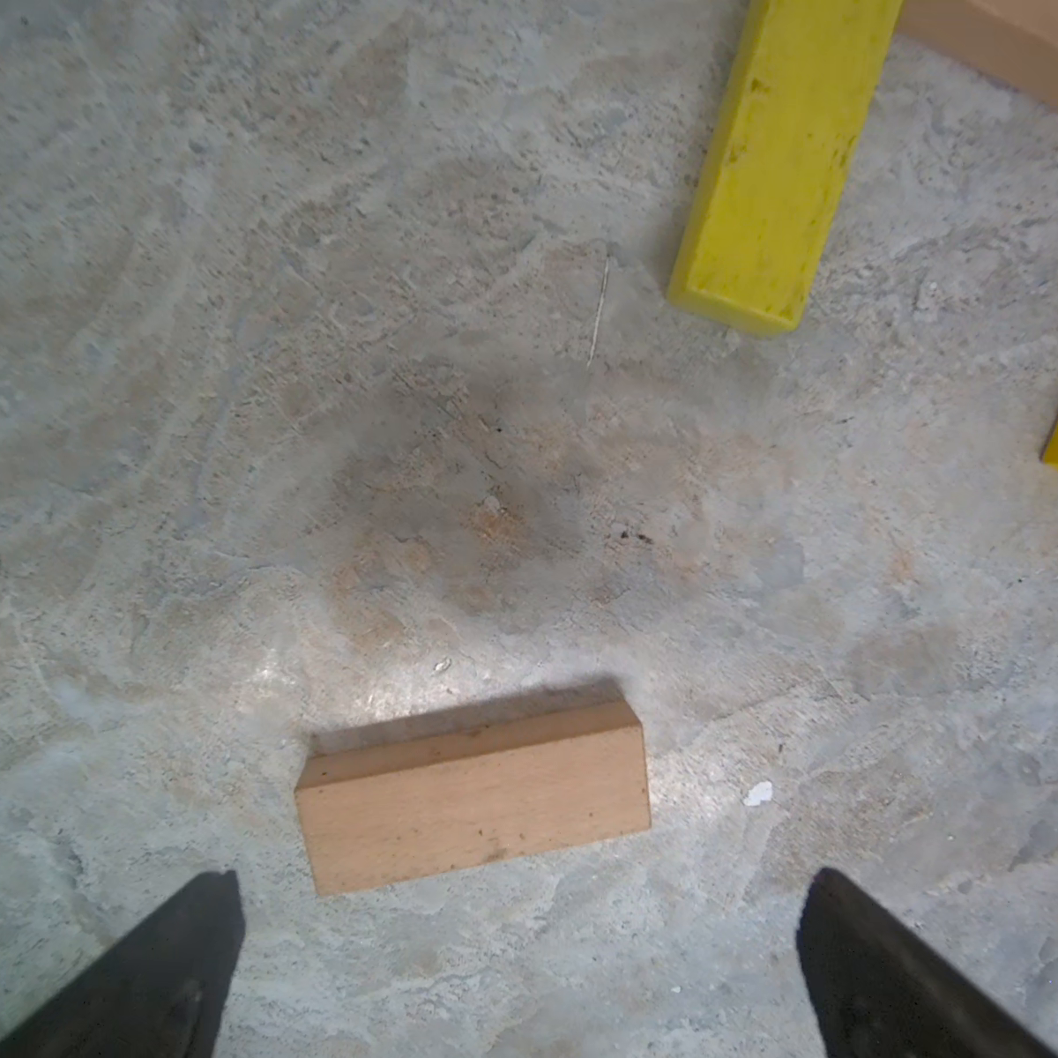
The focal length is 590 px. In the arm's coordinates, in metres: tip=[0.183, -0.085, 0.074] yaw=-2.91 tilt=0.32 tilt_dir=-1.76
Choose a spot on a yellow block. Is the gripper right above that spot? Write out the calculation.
Yellow block: pixel (809, 56)
Going straight down, the gripper lands at: (488, 713)
Gap right in the picture ~ 0.069 m
Gap up in the picture ~ 0.141 m
Picture right, in the arm's axes = (cos(yaw), sin(yaw)) = (cos(-2.91), sin(-2.91)) = (-0.973, -0.230)
Picture up, in the arm's axes = (-sin(yaw), cos(yaw)) = (0.230, -0.973)
Move = gap right * picture right + gap up * picture up = 0.069 * (-0.973, -0.230) + 0.141 * (0.230, -0.973) = (-0.035, -0.153) m
Goal = tip + move = (0.183, -0.085) + (-0.035, -0.153) = (0.148, -0.238) m
Length of the move = sqrt((-0.035)**2 + (-0.153)**2) = 0.157 m
Lined up (within 0.02 m)? 0.157 >= 0.02, so no
